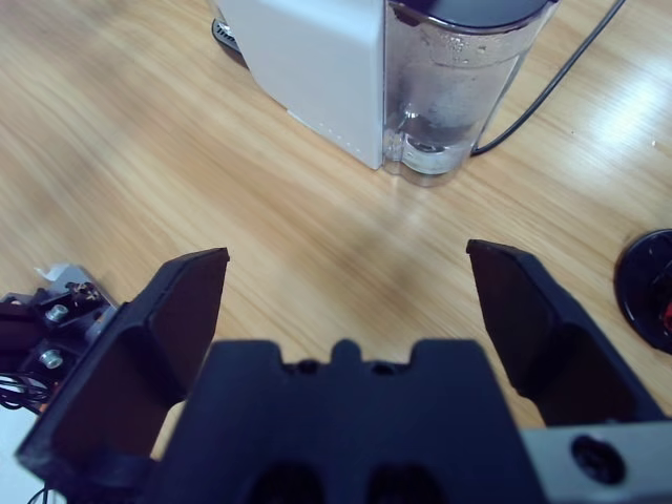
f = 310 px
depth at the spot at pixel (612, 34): 324 mm
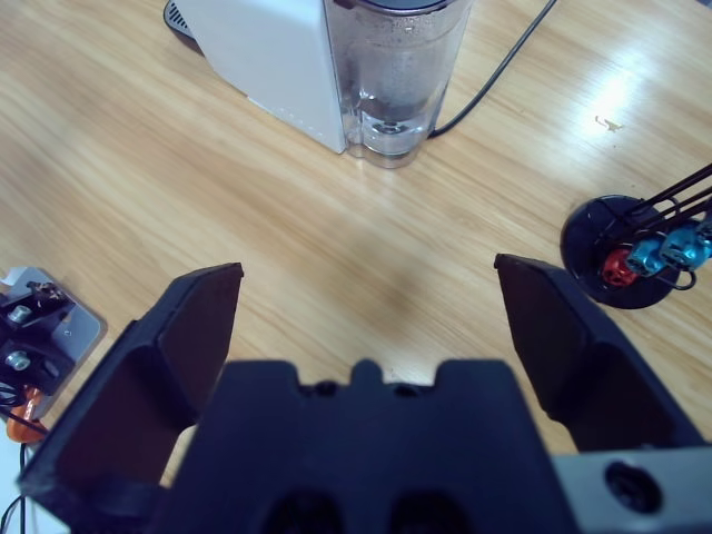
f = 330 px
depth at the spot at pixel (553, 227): 323 mm
